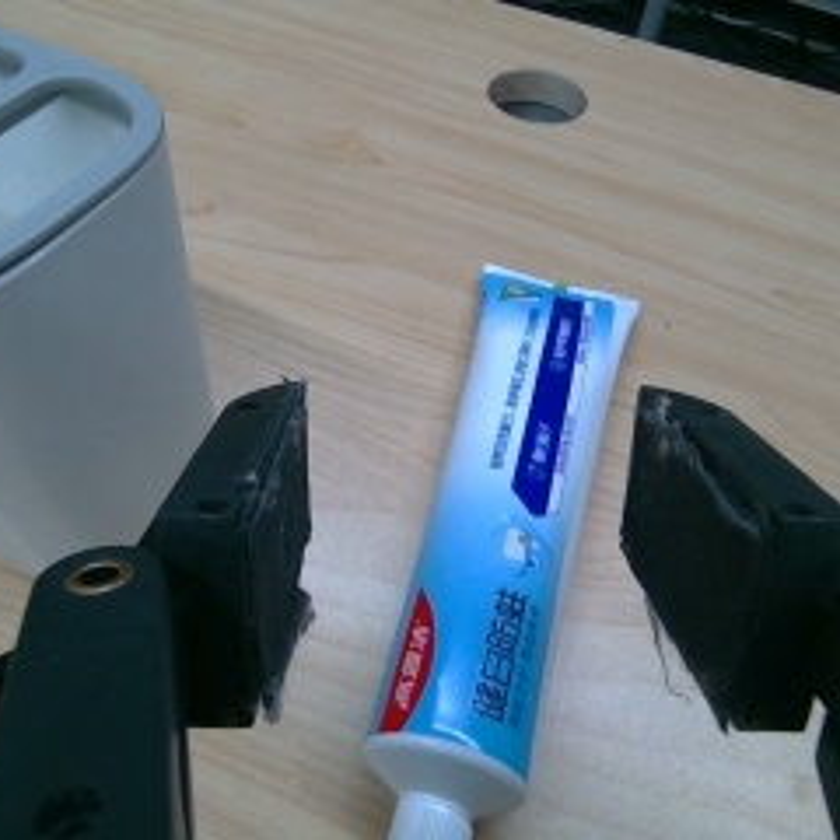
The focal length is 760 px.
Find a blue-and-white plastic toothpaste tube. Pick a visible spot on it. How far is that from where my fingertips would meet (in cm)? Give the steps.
Where the fingertips would meet: at (468, 464), depth: about 11.2 cm
Blue-and-white plastic toothpaste tube: at (449, 750), depth: about 15.6 cm
Ahead = object depth - fingertip depth = 15.6 - 11.2 = 4.4 cm
Right of the fingertips: about 0.0 cm
Down from the fingertips: about 6.2 cm
Straight-line distance = sqrt(ahead^2 + right^2 + down^2) = sqrt(4.4^2 + 0.0^2 + 6.2^2) = 7.6 cm
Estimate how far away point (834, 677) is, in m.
0.071
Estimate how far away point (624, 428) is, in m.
0.254
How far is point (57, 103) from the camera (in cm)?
16.0
